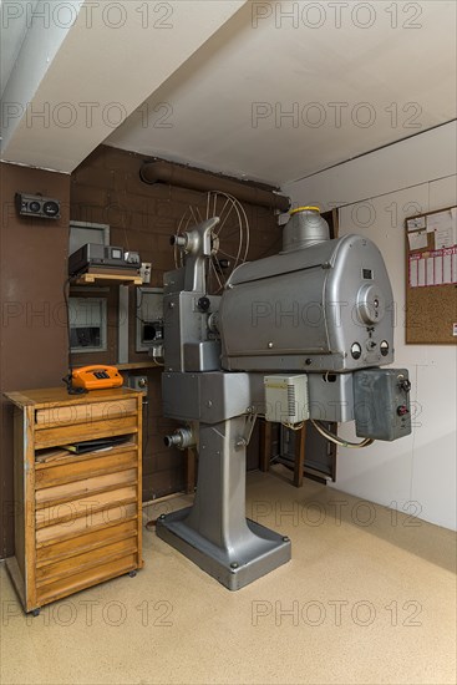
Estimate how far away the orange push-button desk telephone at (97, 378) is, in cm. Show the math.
Opposite edges: (70, 381), (121, 374)
Real size across the view ≈ 26.8 cm
Size in pixels = sqrt((121 - 70)^2 + (381 - 374)^2) = 51 px
Focal length ≈ 410 px
Depth = focal length * real size / size in pixels = 410 * 26.8 / 51 = 215.5 cm
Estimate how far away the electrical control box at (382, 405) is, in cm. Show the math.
Opposite edges: (382, 368), (382, 441)
Real size across the view ≈ 30.3 cm
Size in pixels = 441 - 368 = 73 px
Depth = focal length * real size / size in pixels = 410 * 30.3 / 73 = 170.2 cm
